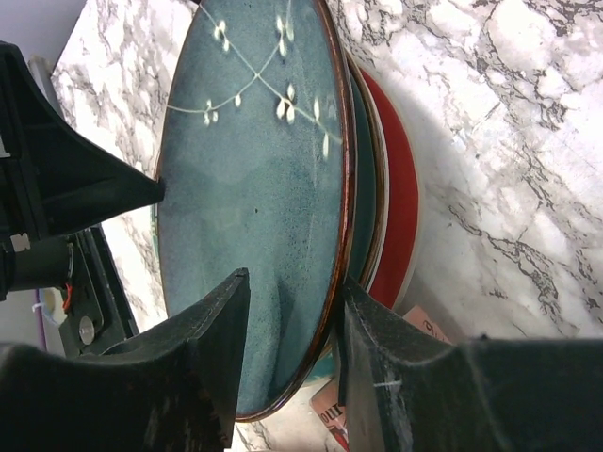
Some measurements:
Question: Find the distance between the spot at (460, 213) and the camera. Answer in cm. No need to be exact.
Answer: I'd estimate 19 cm.

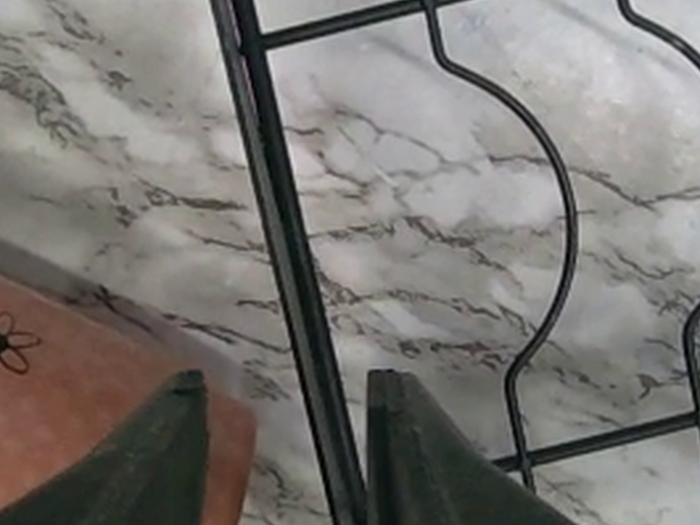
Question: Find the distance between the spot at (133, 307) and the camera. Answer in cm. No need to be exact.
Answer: I'd estimate 23 cm.

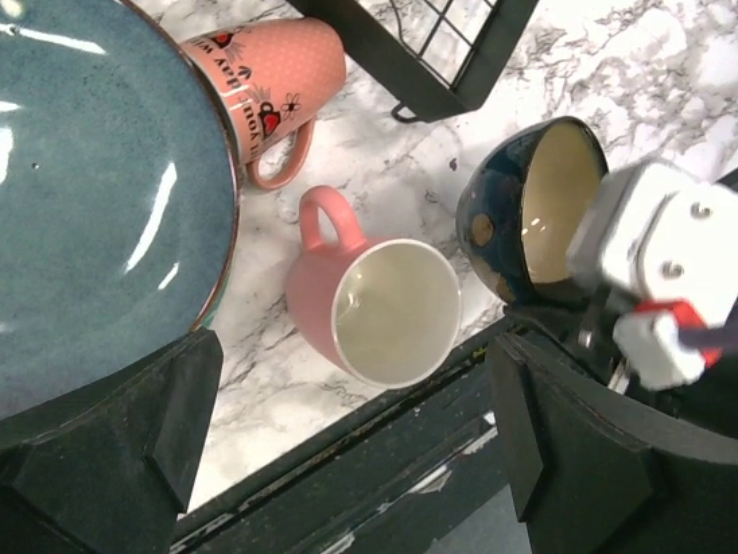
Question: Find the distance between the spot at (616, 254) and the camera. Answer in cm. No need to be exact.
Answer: I'd estimate 15 cm.

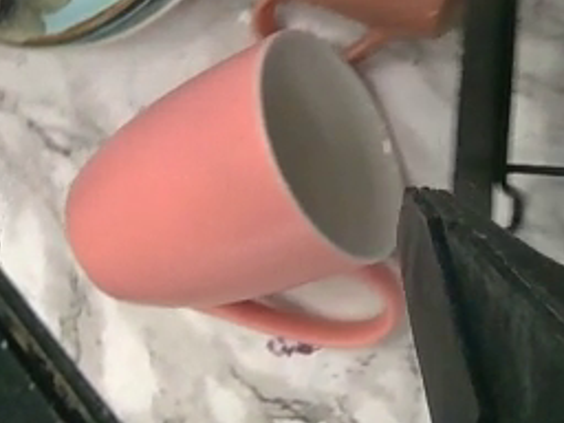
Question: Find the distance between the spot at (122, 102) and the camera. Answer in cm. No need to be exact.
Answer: I'd estimate 38 cm.

